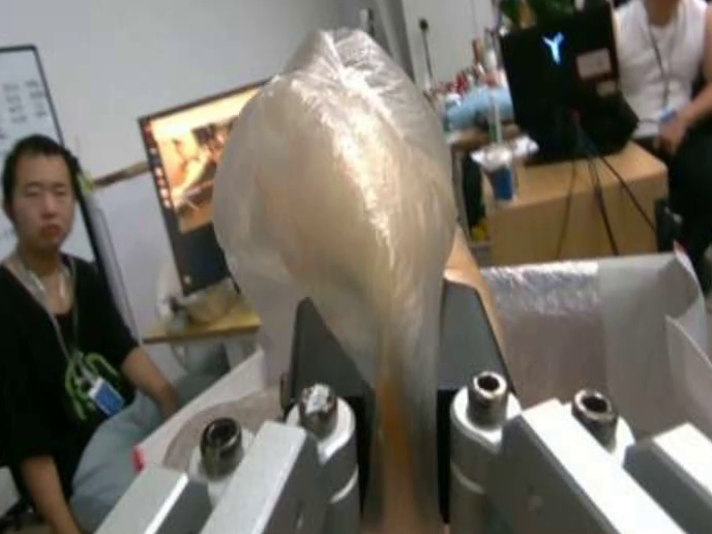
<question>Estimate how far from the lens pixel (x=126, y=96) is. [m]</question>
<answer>2.995m</answer>
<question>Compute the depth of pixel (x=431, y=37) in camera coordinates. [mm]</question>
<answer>5580mm</answer>
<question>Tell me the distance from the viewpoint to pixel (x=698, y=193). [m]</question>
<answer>2.101m</answer>
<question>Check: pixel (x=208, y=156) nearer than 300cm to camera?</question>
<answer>Yes</answer>
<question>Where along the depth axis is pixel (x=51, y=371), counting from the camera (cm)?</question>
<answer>147.2cm</answer>
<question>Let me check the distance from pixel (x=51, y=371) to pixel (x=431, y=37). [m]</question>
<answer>4.955m</answer>
